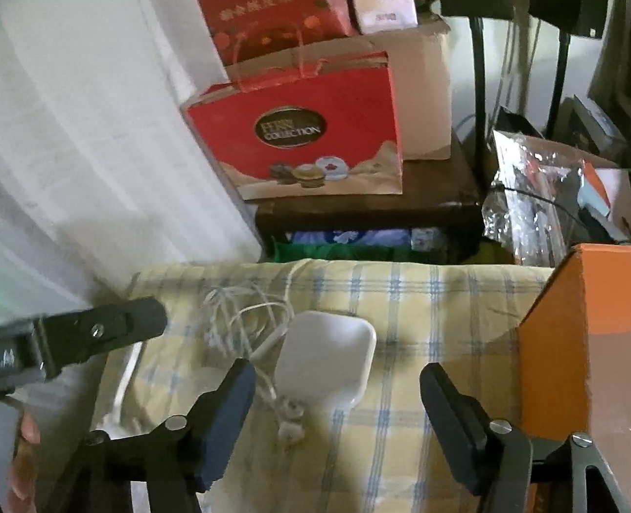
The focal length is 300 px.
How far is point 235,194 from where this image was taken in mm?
590

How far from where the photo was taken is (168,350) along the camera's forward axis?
24.1 cm

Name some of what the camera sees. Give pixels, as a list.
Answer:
- orange box [628, 332]

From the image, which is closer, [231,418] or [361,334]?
[231,418]

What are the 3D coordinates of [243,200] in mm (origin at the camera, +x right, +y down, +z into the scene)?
(-148, -117, 605)

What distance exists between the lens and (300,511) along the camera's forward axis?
141 mm

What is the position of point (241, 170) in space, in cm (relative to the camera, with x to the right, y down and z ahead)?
(-13.8, -16.1, 53.5)

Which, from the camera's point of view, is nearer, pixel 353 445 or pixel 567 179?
pixel 353 445

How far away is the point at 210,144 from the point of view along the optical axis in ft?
1.612

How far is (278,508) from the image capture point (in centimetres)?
14.5

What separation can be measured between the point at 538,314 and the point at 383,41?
0.433m

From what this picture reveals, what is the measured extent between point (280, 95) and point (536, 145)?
1.510ft

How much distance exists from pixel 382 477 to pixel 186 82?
2.018ft

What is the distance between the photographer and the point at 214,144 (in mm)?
489

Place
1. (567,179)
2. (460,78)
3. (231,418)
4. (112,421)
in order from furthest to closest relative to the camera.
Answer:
(460,78) → (567,179) → (112,421) → (231,418)

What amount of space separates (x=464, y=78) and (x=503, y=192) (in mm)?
480

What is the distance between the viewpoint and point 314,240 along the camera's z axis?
2.140ft

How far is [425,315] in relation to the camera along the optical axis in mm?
197
